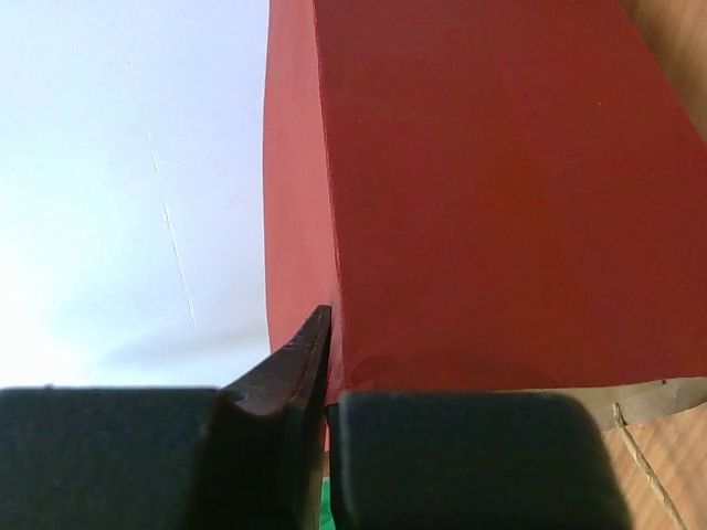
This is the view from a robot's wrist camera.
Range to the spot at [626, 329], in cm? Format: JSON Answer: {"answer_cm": 11}
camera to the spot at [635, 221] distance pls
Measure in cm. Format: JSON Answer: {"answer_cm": 12}
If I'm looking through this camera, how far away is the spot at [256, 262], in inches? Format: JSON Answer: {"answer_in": 24}
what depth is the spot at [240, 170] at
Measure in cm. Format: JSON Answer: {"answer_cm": 54}
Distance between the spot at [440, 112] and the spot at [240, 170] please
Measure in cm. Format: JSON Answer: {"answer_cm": 44}
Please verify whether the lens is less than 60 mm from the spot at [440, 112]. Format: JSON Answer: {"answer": false}
